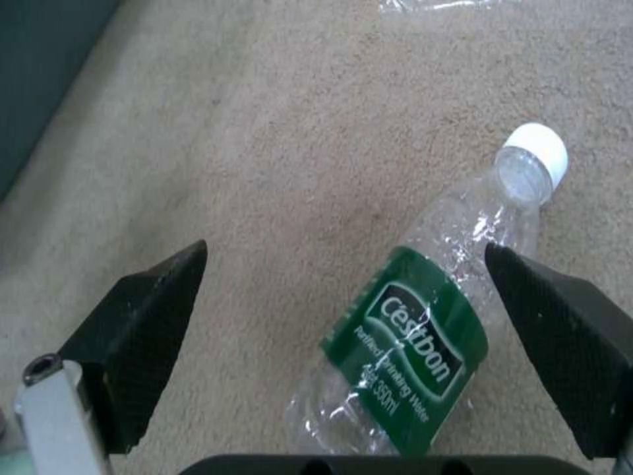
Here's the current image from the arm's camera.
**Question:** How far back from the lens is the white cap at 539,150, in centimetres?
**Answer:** Approx. 18.0cm

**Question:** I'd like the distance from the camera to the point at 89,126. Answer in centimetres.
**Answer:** Approx. 37.3cm

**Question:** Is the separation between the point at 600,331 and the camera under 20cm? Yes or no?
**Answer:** Yes

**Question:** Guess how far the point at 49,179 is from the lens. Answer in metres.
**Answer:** Approx. 0.361m

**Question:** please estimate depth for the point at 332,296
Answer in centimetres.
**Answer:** Approx. 20.5cm

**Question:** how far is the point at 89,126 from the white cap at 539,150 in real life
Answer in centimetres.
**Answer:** Approx. 43.6cm

